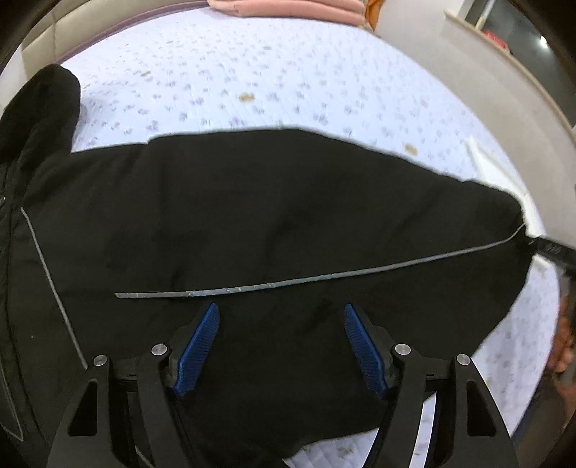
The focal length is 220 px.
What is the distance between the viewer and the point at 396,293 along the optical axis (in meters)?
0.144

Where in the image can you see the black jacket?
(252,216)

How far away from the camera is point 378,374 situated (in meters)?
0.065

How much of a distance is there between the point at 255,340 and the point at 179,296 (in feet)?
0.174

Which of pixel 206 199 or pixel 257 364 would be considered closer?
pixel 257 364

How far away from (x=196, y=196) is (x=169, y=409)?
0.439 feet

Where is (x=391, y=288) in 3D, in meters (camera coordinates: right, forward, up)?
(0.076, 0.145, -0.031)

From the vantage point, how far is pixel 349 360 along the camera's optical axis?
0.403ft

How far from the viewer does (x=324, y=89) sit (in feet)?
0.845

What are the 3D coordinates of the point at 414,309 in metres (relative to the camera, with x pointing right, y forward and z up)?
(0.095, 0.140, -0.047)

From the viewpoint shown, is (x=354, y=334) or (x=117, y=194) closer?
(x=354, y=334)

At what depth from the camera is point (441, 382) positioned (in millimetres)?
58

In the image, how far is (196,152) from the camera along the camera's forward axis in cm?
15.8

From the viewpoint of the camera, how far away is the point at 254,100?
0.729 feet

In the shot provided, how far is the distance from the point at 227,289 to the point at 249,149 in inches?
4.29

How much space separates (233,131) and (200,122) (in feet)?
0.207

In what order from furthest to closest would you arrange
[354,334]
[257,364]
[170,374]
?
[257,364]
[354,334]
[170,374]

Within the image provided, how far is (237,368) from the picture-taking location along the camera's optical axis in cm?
11.4
